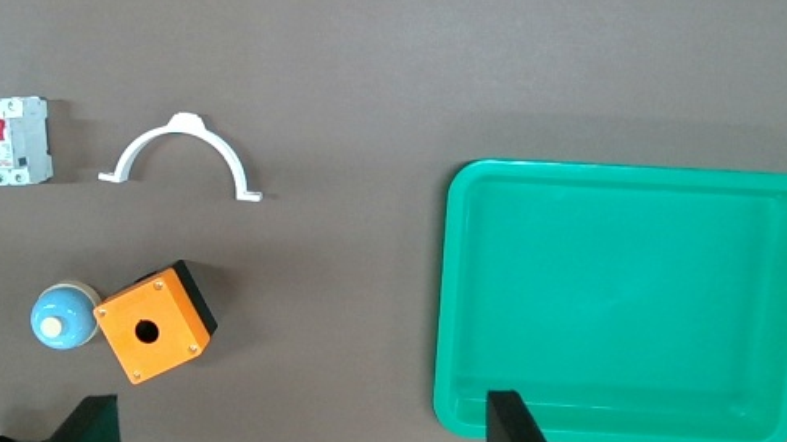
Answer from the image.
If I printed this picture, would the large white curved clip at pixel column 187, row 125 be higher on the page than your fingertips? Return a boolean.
true
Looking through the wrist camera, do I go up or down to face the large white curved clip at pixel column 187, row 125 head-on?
up
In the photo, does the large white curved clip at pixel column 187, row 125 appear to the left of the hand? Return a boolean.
true
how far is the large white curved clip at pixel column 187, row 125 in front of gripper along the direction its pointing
about 16.3 inches
